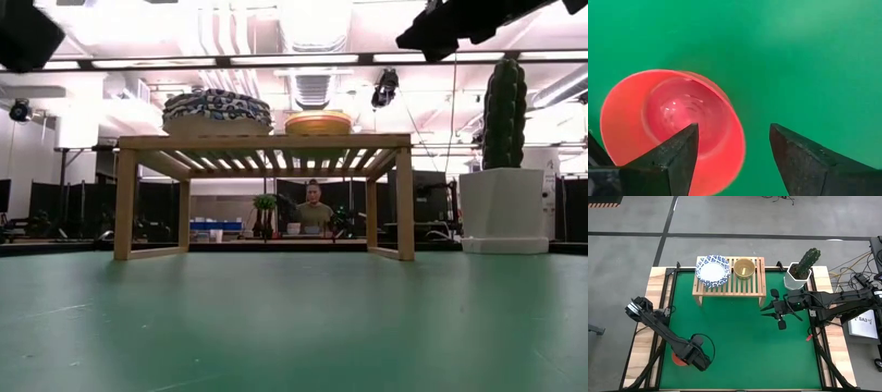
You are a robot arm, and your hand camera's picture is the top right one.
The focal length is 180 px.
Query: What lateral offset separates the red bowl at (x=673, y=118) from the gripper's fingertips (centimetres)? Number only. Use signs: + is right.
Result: -5.5
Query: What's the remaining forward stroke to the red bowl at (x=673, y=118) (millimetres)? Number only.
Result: 62
